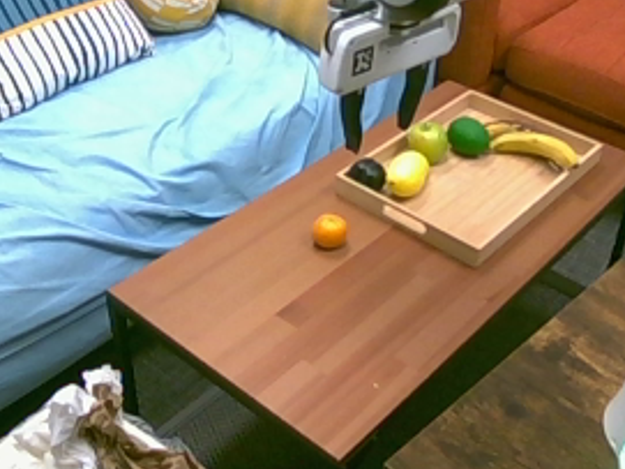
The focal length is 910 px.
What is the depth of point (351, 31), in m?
0.987
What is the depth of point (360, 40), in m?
0.998
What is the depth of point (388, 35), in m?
1.030
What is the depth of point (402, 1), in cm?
85.9
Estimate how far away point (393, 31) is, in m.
1.020
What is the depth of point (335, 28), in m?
0.984
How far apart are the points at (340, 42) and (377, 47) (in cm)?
5.8
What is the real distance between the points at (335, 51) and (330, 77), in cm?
3.0
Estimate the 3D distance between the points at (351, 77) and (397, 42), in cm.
7.5
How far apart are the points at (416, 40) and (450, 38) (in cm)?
6.3
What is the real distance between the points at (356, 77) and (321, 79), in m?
0.039
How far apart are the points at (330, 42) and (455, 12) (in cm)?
18.0
